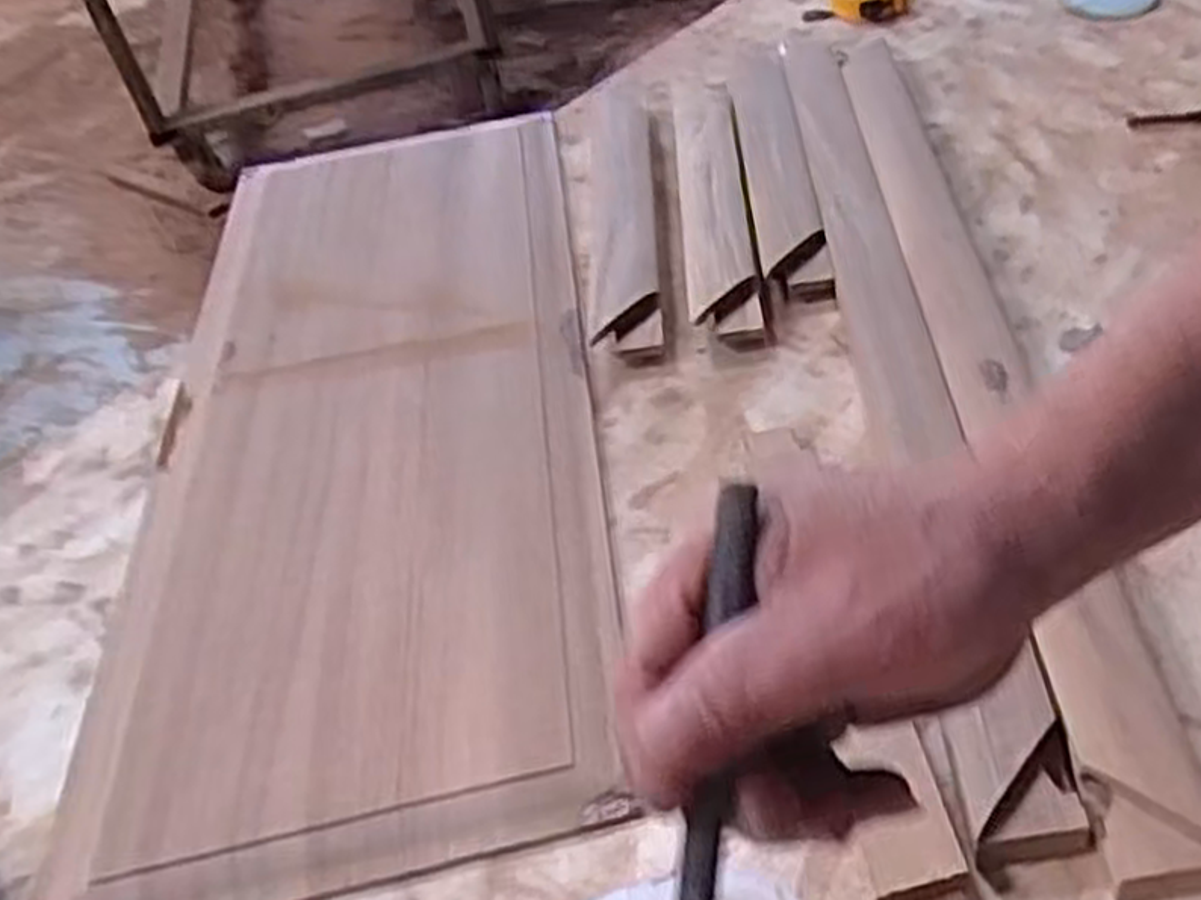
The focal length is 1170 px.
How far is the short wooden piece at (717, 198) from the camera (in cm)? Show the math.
Edges: (697, 86), (728, 337)
Real size ≈ 19.0 cm
Apparent size = sqrt((728 - 697)^2 + (337 - 86)^2) = 253 px
Depth = focal length * real size / apparent size = 1170 * 19.0 / 253 = 87.9 cm
